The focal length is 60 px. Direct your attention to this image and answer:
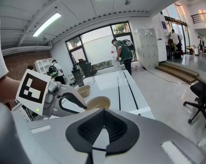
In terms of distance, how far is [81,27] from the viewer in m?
2.113

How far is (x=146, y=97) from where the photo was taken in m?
1.197

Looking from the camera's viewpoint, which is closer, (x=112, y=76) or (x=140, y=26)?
(x=112, y=76)

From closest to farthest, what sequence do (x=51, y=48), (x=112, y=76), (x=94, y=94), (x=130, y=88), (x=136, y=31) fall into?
(x=130, y=88), (x=94, y=94), (x=112, y=76), (x=136, y=31), (x=51, y=48)

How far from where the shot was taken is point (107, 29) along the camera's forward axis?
94.13 inches

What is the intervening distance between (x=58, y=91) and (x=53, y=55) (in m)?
4.251

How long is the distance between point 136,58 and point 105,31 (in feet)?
6.920

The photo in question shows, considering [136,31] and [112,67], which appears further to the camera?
[112,67]

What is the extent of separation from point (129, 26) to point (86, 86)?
355.0 centimetres

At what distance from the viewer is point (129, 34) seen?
236.8cm

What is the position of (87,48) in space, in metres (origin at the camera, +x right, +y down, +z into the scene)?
(-0.842, -1.794, 2.897)

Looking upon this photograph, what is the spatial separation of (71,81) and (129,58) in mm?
3068

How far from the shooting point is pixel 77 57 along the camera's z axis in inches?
123.46

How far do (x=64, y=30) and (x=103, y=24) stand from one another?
1.943 metres

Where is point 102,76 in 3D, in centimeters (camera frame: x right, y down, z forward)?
(-1.0, -6.1, 74.2)

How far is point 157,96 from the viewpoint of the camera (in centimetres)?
106.0

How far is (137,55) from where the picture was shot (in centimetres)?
254.1

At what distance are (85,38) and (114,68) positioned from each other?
220.4 cm

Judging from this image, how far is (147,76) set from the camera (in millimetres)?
1883

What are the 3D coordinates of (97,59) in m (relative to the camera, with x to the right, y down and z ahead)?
(-0.306, -1.237, 3.113)

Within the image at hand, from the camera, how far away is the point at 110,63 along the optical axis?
3.223 m

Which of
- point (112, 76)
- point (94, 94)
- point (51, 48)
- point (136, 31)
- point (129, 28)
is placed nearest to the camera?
point (94, 94)
